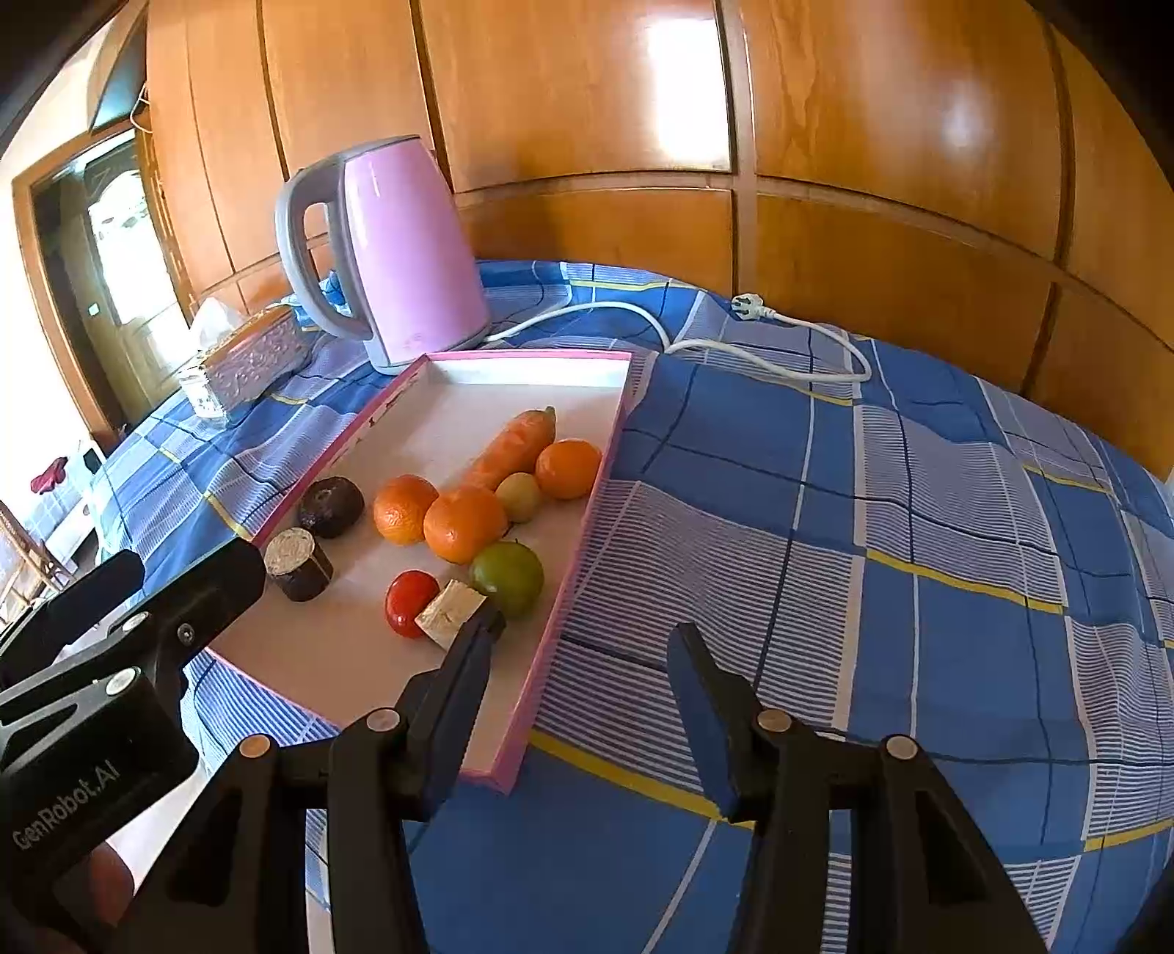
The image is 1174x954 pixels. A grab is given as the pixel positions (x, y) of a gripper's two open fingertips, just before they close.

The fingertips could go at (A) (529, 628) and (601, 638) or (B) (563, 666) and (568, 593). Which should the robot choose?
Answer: A

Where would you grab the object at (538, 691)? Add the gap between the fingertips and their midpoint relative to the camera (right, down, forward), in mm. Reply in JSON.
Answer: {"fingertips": [[547, 594], [602, 606]], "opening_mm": 26, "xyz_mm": [-1, 40, 202]}

